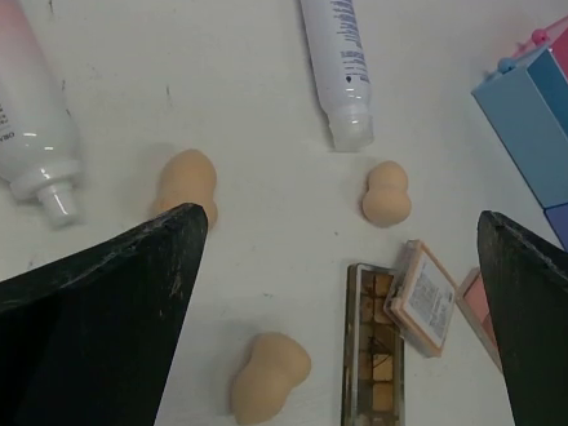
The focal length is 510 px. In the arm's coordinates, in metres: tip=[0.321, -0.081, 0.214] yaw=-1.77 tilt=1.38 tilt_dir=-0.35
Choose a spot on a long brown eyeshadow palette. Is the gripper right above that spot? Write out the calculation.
Long brown eyeshadow palette: pixel (373, 346)
Where the gripper would land: (133, 308)
Gap right in the image: about 0.177 m
Gap up in the image: about -0.009 m
Image right, in the arm's axes = (cos(yaw), sin(yaw)) = (cos(-1.77), sin(-1.77)) = (-0.198, -0.980)
Image up, in the arm's axes = (-sin(yaw), cos(yaw)) = (0.980, -0.198)
Move = gap right * image right + gap up * image up = 0.177 * (-0.198, -0.980) + (-0.009) * (0.980, -0.198) = (-0.044, -0.172) m
Goal = tip + move = (0.321, -0.081) + (-0.044, -0.172) = (0.277, -0.253) m
Distance to move = sqrt((-0.044)^2 + (-0.172)^2) = 0.178 m
Lined up (within 0.02 m)? 0.178 >= 0.02, so no
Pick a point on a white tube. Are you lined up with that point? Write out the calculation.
White tube: pixel (338, 62)
Where the gripper would land: (133, 308)
Gap right in the image: about 0.107 m
Gap up in the image: about 0.196 m
Image right, in the arm's axes = (cos(yaw), sin(yaw)) = (cos(-1.77), sin(-1.77)) = (-0.198, -0.980)
Image up, in the arm's axes = (-sin(yaw), cos(yaw)) = (0.980, -0.198)
Move = gap right * image right + gap up * image up = 0.107 * (-0.198, -0.980) + 0.196 * (0.980, -0.198) = (0.171, -0.144) m
Goal = tip + move = (0.321, -0.081) + (0.171, -0.144) = (0.492, -0.225) m
Distance to move = sqrt(0.171^2 + (-0.144)^2) = 0.224 m
Lined up (within 0.02 m)? 0.224 >= 0.02, so no
